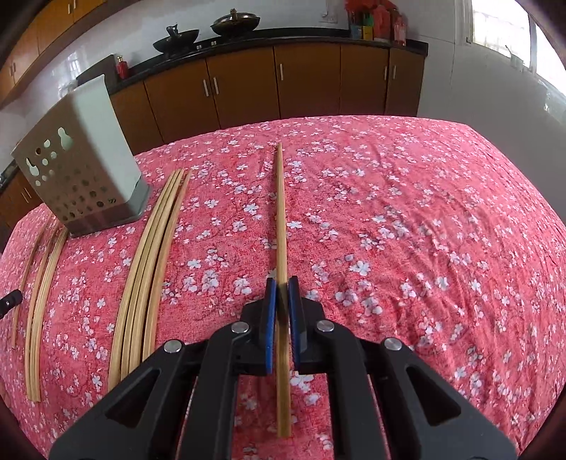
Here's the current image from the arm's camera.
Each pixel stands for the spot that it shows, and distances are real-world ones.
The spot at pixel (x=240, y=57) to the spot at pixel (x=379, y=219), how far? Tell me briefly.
~122 centimeters
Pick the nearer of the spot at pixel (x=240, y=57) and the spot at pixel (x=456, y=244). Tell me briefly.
the spot at pixel (x=456, y=244)
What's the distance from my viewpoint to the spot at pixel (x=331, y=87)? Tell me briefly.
Around 114 centimeters.
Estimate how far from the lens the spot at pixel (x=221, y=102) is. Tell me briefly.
Roughly 107 centimeters.
